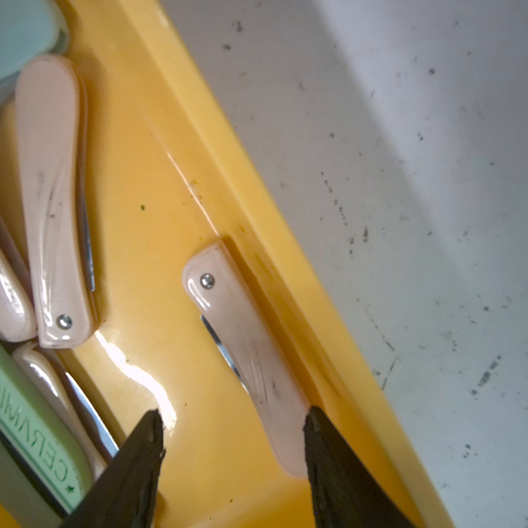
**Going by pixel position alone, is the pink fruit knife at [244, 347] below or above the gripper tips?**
above

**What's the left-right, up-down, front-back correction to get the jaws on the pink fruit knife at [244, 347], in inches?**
right: 0 inches, up: 0 inches, forward: 1 inch

